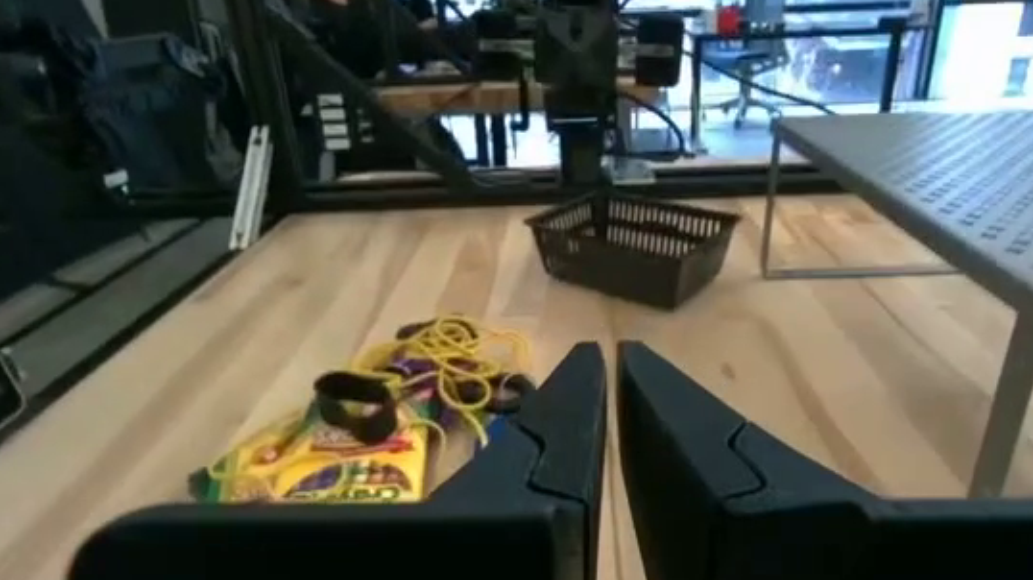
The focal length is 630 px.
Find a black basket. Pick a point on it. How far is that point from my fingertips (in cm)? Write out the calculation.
Where the fingertips would meet: at (624, 380), depth ≈ 10.9 cm
Black basket: at (628, 246), depth ≈ 49.5 cm
Ahead = object depth − fingertip depth = 49.5 − 10.9 = 38.6 cm
Right of the fingertips ≈ 4.1 cm
Down from the fingertips ≈ -4.0 cm
Distance = √(ahead² + right² + down²) = √(38.6² + 4.1² + (-4.0)²) = 39.0 cm
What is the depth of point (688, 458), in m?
0.07
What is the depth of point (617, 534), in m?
0.29
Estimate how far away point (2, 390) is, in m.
0.38
